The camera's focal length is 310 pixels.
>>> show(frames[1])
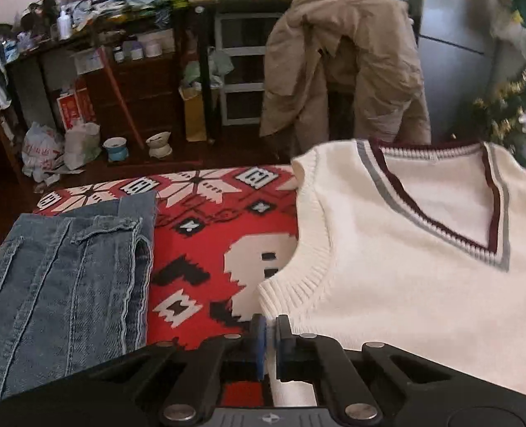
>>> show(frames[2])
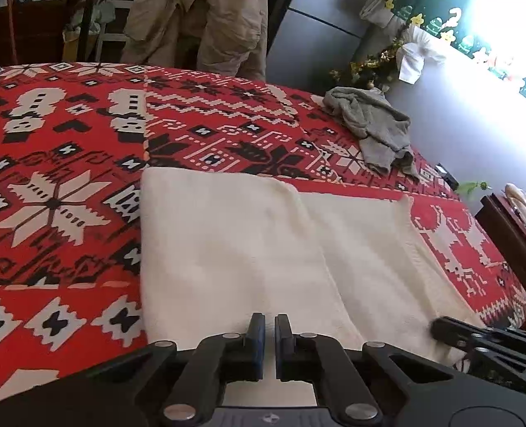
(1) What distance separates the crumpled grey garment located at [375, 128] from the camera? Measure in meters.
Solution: 0.495
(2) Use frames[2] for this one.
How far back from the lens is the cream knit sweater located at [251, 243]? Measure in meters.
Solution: 0.203
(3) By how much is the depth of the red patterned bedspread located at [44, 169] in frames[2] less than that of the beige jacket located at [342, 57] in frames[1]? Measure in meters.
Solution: 0.623
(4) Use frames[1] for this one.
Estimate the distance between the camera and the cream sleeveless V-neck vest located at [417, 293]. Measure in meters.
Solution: 0.198
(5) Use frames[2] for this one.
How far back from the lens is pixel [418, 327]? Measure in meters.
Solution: 0.220
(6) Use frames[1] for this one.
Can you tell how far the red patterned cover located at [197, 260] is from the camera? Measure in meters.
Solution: 0.236
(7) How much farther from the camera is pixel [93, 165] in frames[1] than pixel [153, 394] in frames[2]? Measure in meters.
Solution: 1.426
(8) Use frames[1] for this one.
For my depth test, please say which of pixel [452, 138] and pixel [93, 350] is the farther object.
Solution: pixel [452, 138]
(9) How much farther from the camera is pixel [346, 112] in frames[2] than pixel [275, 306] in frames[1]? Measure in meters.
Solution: 0.321
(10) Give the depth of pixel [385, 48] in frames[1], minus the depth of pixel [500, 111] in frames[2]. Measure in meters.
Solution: -0.153
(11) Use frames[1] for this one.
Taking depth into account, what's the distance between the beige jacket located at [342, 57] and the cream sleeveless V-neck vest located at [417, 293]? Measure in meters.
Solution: 0.854
